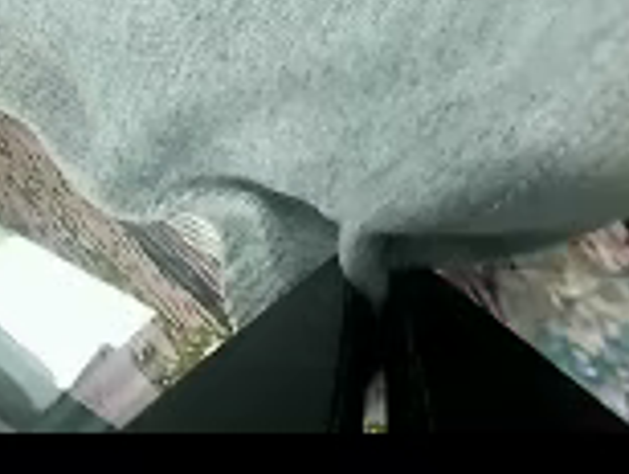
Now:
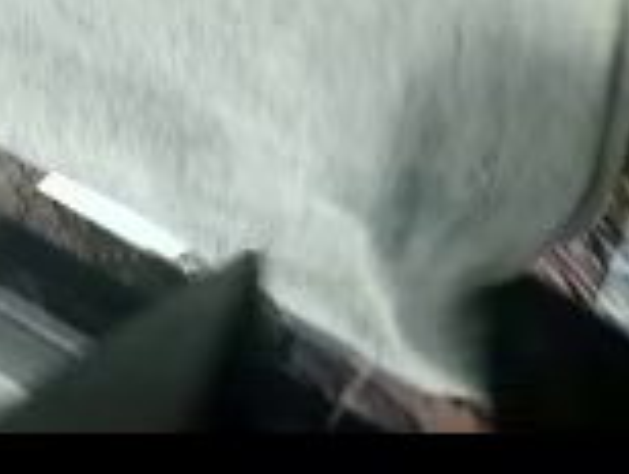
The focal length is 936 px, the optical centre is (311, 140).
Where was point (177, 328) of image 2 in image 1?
on the gripper
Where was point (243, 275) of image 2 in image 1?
on the gripper
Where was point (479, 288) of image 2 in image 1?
moved
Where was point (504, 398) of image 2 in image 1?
on the gripper
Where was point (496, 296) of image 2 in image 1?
on the gripper
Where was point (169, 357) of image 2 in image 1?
on the gripper
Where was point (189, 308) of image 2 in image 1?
on the gripper
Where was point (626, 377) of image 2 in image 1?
on the gripper
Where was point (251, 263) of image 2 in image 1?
on the gripper
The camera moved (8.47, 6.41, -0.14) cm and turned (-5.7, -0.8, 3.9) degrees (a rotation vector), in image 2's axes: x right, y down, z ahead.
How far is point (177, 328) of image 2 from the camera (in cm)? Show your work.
In image 1: it moves with the camera, so can't triangulate
Depth ≈ 12.6 cm
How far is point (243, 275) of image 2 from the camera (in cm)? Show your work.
In image 1: it moves with the camera, so can't triangulate
Depth ≈ 14.9 cm
